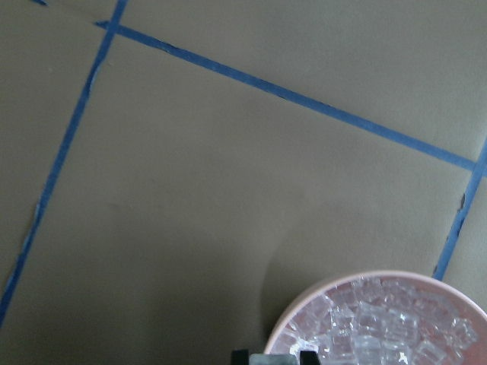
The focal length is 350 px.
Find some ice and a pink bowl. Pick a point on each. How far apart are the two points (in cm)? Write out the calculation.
Ice: at (428, 353), depth ≈ 30.1 cm
Pink bowl: at (416, 279), depth ≈ 26.3 cm
Gap across the image ≈ 8.1 cm
Depth gap = 30.1 - 26.3 = 3.8 cm
Straight-line distance = √(gap across the image² + depth gap²) = √(8.1² + 3.8²) = 8.9 cm
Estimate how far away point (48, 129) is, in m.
0.368
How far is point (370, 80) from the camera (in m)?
0.359
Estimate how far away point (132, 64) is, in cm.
36.6
